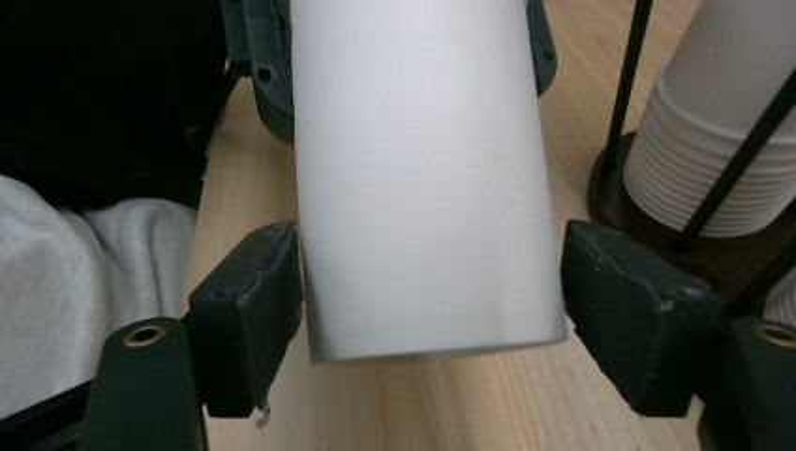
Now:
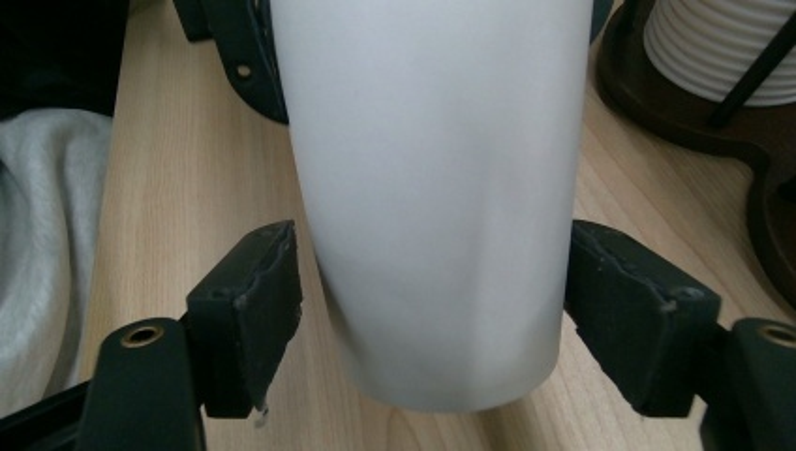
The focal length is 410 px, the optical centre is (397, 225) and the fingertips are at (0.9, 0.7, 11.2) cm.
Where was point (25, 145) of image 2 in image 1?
[126, 228]
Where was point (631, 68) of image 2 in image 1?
[613, 197]
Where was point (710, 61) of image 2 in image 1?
[675, 193]
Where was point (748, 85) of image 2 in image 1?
[704, 214]
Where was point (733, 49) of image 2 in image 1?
[693, 182]
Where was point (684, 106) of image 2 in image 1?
[655, 234]
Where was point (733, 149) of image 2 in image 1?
[694, 270]
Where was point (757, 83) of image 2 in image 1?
[711, 211]
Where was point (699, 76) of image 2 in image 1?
[667, 207]
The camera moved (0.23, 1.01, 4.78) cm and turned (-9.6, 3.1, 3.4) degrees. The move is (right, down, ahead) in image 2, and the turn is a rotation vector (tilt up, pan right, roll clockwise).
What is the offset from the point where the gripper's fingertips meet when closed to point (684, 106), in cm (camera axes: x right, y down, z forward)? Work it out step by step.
In image 1: (655, 234)
Lens distortion: small
Without the rotation = (655, 234) rotated by (9.6, -3.1, -3.4) degrees = (626, 151)
Parallax in x = 626 - 684 = -58 px
Pixels from centre = 626 - 397 = 229 px
Depth = (focal length * move right - pixels from centre * move ahead) / parallax = (410 * 0.23 - 229 * 4.78) / (-58) = (94.3 - 1094.62) / (-58) = -1000.32 / (-58) = 17.2 cm
Right of the camera ≈ 12.2 cm
Down from the camera ≈ -5.1 cm
From the fingertips = (right, down, depth) - fingertips = (12.2, -5.1, 17.2) - (0.9, 0.7, 11.2) = (11.3, -5.8, 6.0) cm
Would closing now pinch that exact spot? no
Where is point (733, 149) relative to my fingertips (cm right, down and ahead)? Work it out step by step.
In image 1: (694, 270)
Lens distortion: small
Without the rotation = (694, 270) rotated by (9.6, -3.1, -3.4) degrees = (661, 184)
Parallax in x = 661 - 733 = -72 px
Pixels from centre = 661 - 397 = 264 px
Depth = (focal length * move right - pixels from centre * move ahead) / parallax = (410 * 0.23 - 264 * 4.78) / (-72) = (94.3 - 1261.92) / (-72) = -1167.62 / (-72) = 16.2 cm
Right of the camera ≈ 13.5 cm
Down from the camera ≈ -3.0 cm
From the fingertips = (right, down, depth) - fingertips = (13.5, -3.0, 16.2) - (0.9, 0.7, 11.2) = (12.6, -3.7, 5.0) cm
Would closing now pinch that exact spot? no
